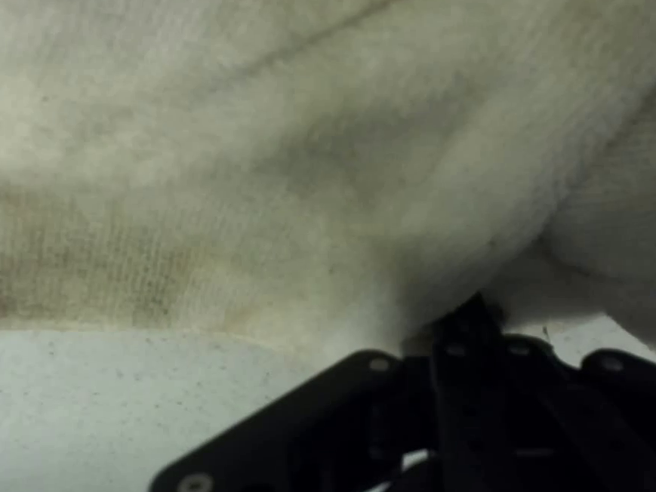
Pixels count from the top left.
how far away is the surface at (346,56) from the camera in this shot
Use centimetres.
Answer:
10.6 cm
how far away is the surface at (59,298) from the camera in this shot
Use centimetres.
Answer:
15.5 cm
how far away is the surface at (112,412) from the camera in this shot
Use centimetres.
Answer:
22.5 cm
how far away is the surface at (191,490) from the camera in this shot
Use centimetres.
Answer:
8.6 cm
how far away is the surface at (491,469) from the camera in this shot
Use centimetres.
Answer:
8.1 cm
